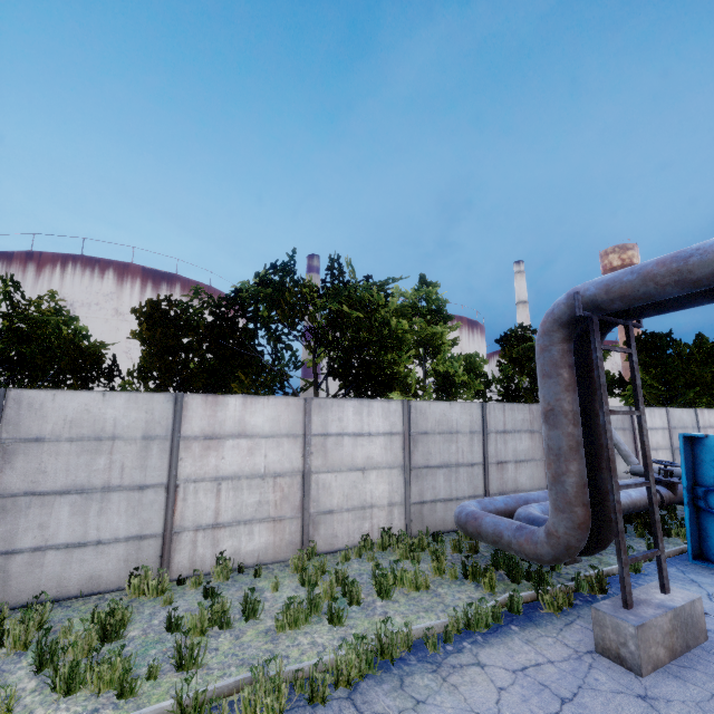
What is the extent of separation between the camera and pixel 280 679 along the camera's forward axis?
13.2ft

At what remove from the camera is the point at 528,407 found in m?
12.3

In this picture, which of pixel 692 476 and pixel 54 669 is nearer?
pixel 54 669

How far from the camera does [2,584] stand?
6.07 metres

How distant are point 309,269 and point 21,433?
72.8 metres

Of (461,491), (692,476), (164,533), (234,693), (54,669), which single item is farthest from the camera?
(461,491)

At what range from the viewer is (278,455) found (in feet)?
27.7

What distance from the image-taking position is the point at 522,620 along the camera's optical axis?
225 inches

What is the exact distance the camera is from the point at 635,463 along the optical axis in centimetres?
1228

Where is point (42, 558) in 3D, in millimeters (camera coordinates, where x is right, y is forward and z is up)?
(-5581, 6344, -3578)

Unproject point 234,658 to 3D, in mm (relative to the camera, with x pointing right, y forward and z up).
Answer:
(-1651, 4824, -4078)

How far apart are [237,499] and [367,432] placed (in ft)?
11.7

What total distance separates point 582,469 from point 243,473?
664 centimetres

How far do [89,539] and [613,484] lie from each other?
29.4 feet

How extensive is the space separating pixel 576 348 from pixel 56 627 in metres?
9.76

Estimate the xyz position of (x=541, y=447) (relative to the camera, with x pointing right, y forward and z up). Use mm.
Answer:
(6388, 12352, -3146)

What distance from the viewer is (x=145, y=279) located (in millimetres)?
64500

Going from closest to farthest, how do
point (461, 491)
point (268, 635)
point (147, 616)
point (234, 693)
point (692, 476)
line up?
point (234, 693), point (268, 635), point (147, 616), point (692, 476), point (461, 491)

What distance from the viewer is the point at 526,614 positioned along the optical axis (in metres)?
5.93

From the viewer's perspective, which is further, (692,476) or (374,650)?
(692,476)

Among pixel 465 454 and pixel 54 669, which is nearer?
pixel 54 669

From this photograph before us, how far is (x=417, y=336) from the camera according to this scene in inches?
709

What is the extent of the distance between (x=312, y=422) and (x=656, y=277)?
7.13m
